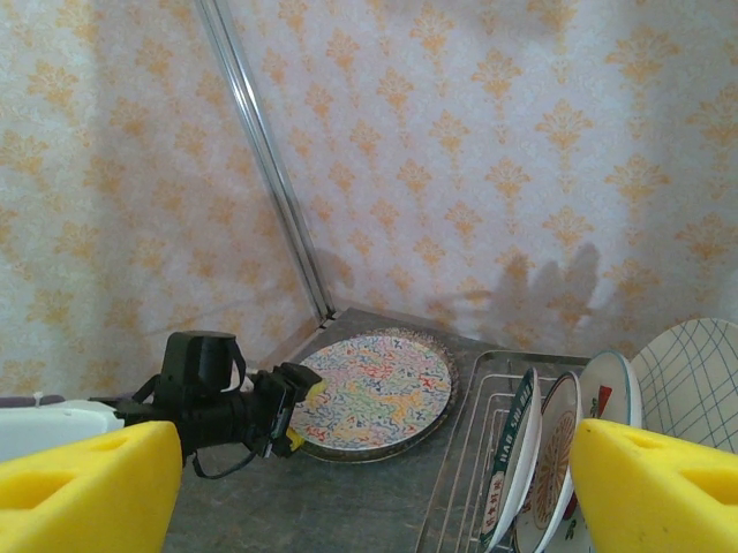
Decreasing the gripper's distance from the beige plaid plate located at (692, 368) requires a lateral move to the right.
From the camera's view, the hand is located, with respect to the white red-fruit plate located at (607, 385), on the left.
